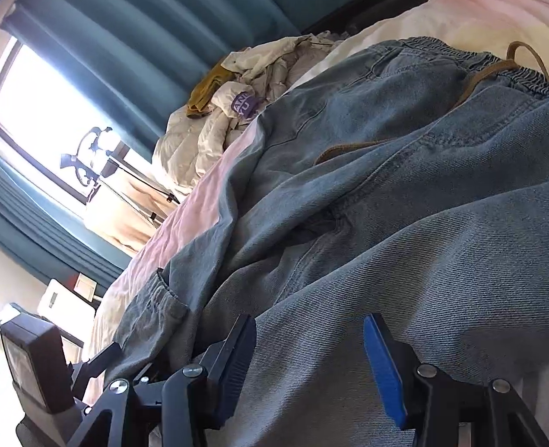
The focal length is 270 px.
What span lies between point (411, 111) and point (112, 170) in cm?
138.1

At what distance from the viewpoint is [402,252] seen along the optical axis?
13.2 centimetres

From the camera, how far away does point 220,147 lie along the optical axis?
945 mm

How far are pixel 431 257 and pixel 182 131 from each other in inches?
46.34

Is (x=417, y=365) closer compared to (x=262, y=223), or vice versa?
(x=417, y=365)

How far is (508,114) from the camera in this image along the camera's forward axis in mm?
132

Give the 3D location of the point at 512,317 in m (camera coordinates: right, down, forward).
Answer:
(0.105, 0.039, 0.076)

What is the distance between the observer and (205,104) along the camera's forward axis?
96.8cm

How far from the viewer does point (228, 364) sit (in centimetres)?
8.2

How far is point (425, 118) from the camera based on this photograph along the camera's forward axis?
0.212m

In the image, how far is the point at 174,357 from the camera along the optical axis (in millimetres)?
215

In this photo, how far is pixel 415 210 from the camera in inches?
6.41

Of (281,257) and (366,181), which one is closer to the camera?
(366,181)

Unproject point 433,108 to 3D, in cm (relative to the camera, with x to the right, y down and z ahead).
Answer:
(15.0, -11.8, 20.9)

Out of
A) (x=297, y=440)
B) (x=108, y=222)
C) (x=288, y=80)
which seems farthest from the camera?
(x=108, y=222)

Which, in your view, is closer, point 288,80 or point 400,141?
point 400,141

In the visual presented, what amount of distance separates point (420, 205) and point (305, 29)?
1.452 m

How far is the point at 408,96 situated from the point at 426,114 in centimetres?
2.8

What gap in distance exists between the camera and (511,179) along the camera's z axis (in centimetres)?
11.8

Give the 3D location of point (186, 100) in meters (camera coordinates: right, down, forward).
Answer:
(-0.489, -0.672, 1.279)

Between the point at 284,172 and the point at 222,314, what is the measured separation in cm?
17.0

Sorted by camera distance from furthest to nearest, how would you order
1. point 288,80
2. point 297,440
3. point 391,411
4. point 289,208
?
point 288,80 → point 289,208 → point 297,440 → point 391,411

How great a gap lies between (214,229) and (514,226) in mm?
285
